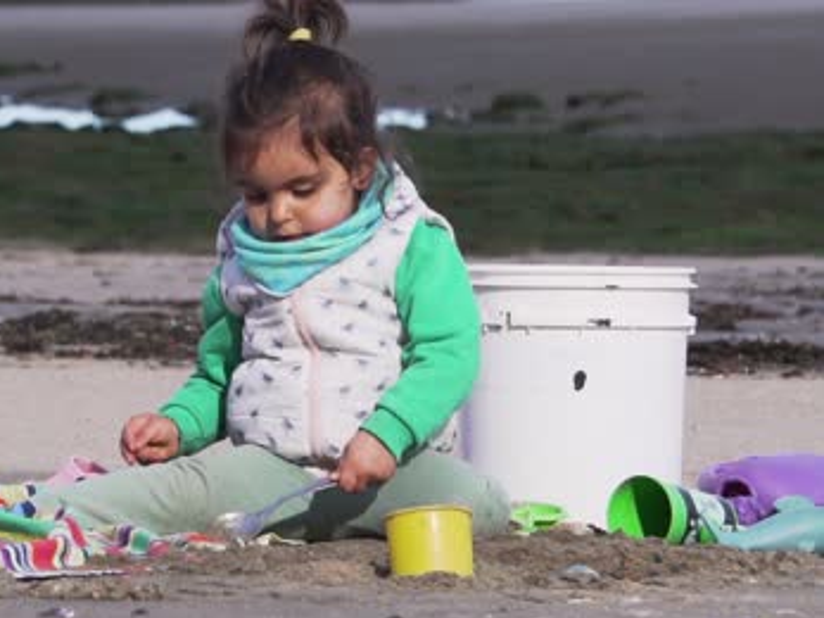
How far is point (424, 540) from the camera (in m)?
9.654
